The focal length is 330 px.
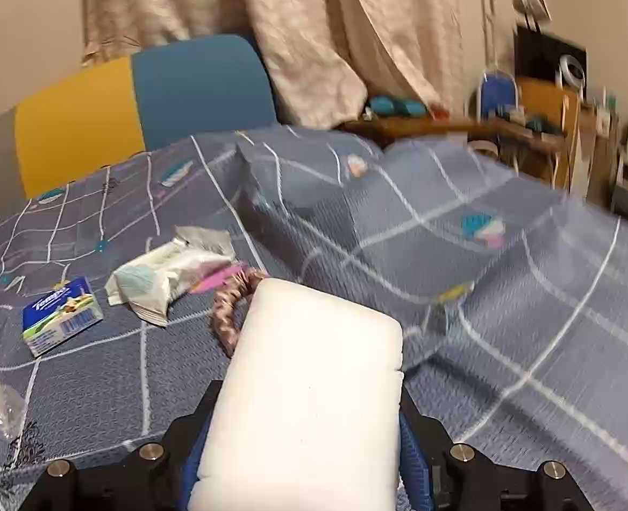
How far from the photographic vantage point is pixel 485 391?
14.4 centimetres

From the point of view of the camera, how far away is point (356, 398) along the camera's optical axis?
0.293 feet

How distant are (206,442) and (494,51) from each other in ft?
7.06

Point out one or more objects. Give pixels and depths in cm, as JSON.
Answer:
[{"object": "striped fabric scrunchie", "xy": [228, 310], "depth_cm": 20.7}, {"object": "white rectangular foam sponge", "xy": [308, 429], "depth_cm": 7.8}, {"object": "crumpled white wipes packet", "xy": [169, 273], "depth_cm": 23.2}, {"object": "small blue tissue box", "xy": [61, 316], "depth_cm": 20.2}, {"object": "blue-grey checked bedspread", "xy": [497, 332], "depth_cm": 18.6}, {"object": "yellow-and-blue headboard", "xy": [136, 106], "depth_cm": 72.7}]

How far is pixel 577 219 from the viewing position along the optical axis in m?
0.31

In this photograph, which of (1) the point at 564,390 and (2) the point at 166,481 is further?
(1) the point at 564,390

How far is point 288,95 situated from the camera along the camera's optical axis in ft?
2.91

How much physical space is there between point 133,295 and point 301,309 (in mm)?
184

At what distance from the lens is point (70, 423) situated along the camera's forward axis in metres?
0.14

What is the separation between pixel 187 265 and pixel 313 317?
0.17m

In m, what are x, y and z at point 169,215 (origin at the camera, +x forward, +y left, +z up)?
(0.444, 0.206, 0.062)

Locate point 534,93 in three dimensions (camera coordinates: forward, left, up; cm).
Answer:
(145.6, -128.2, 99.7)

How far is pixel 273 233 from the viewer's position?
1.010ft

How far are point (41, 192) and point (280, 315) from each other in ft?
3.05

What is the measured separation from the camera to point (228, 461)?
6.7 centimetres

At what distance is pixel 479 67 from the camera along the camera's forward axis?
1446 millimetres

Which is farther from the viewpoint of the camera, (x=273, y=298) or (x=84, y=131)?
(x=84, y=131)
